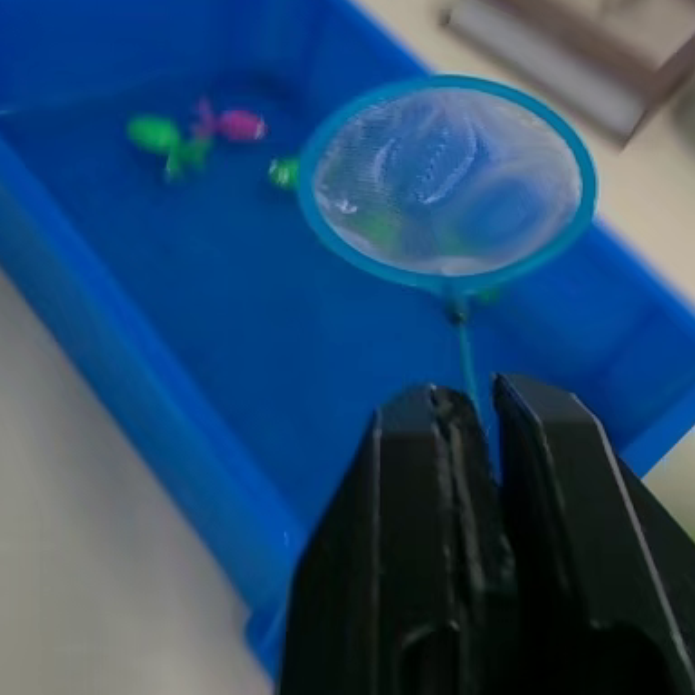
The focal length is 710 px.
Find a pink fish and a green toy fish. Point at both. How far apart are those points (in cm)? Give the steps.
Pink fish: pixel (234, 125), depth ≈ 33.6 cm
Green toy fish: pixel (154, 134), depth ≈ 31.5 cm
Gap across the image ≈ 3.3 cm
Depth gap = 33.6 − 31.5 = 2.1 cm
Total distance = √(gap across the image² + depth gap²) = √(3.3² + 2.1²) = 3.9 cm
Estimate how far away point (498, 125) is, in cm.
19.6
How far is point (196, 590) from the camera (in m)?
0.231
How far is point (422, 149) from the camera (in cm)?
20.2
